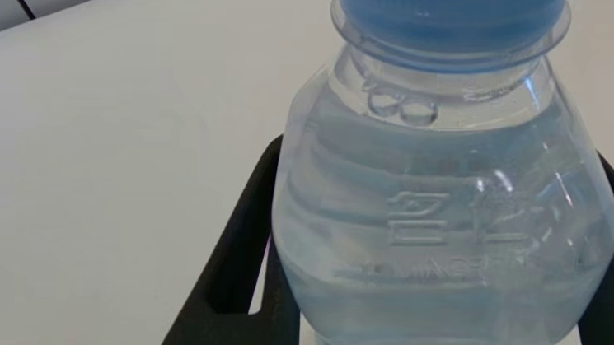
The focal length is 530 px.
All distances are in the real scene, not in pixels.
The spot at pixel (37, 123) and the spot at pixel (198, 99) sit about 9.3 centimeters from each other.
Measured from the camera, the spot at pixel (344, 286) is 9.4 centimeters away.
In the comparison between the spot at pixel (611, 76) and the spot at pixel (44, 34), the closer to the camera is the spot at pixel (611, 76).
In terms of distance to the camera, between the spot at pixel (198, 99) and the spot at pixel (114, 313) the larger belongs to the spot at pixel (198, 99).
